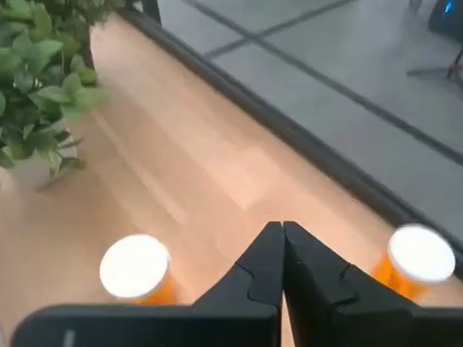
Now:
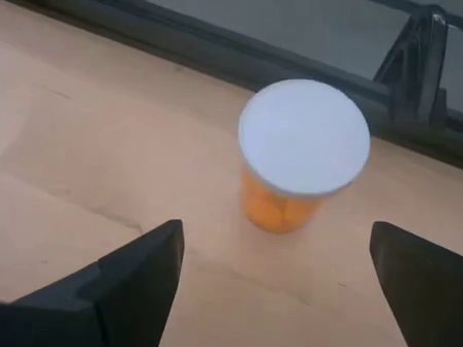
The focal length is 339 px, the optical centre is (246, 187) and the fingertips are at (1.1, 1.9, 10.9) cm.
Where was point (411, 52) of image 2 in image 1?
out of view
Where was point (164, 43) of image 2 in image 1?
[348, 183]
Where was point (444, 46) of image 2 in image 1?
out of view
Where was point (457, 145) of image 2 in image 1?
out of view
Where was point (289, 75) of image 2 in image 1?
[414, 223]
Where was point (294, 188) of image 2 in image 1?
[412, 273]
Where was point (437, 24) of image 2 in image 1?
out of view
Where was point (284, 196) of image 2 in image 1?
[403, 279]
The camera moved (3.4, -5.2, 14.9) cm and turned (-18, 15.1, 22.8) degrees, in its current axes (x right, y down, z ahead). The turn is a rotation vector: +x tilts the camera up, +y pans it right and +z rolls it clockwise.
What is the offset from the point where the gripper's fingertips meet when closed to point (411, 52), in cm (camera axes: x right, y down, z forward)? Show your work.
Same point in image 1: out of view, so can't triangulate
Estimated depth ≈ 19.8 cm
Right of the camera ≈ 9.8 cm
Down from the camera ≈ -8.0 cm
Offset = (right, down, depth) - fingertips = (9.8, -8.0, 19.8) - (1.1, 1.9, 10.9) = (8.7, -9.9, 8.9) cm
Between the fingers? no
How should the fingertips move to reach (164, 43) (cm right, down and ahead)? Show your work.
Same point in image 1: (348, 183)
Lens distortion: small
With the camera's turn undone = (348, 183) rotated by (18, -15.1, -22.8) degrees = (230, 54)
Shift in x = 230 - 164 = 66 px
Pixels from centre = 230 - 246 = -16 px
Depth = (focal length × move right - pixels from centre × move ahead) / shift = (339 × 3.4 - (-16) × 14.9) / 66 = (1152.6 - (-238.4)) / 66 = 1391 / 66 = 21.1 cm
Right of the camera = (x - centre x) × depth / focal length = (164 - 246) × 21.1 / 339 = -5.1 cm
Down from the camera = (y - centre y) × depth / focal length = (43 - 187) × 21.1 / 339 = -9.0 cm
Offset = (right, down, depth) - fingertips = (-5.1, -9.0, 21.1) - (1.1, 1.9, 10.9) = (-6.2, -10.9, 10.2) cm
Between the fingers? no
